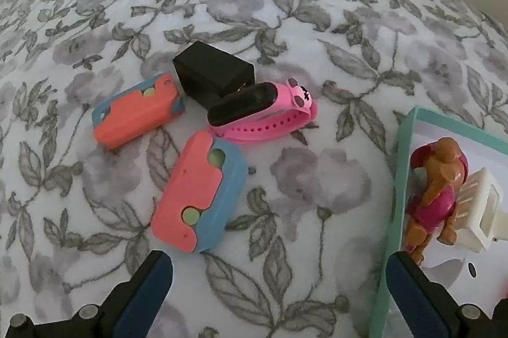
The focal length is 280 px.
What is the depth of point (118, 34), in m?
0.213
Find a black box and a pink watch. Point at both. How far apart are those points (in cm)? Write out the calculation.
Black box: pixel (209, 73), depth ≈ 16.0 cm
Pink watch: pixel (261, 111), depth ≈ 14.5 cm
Gap in the image plane ≈ 4.5 cm
Depth gap = 16.0 − 14.5 = 1.5 cm
Distance = √(gap in the image plane² + depth gap²) = √(4.5² + 1.5²) = 4.7 cm
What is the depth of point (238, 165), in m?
0.159
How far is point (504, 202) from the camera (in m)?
0.179
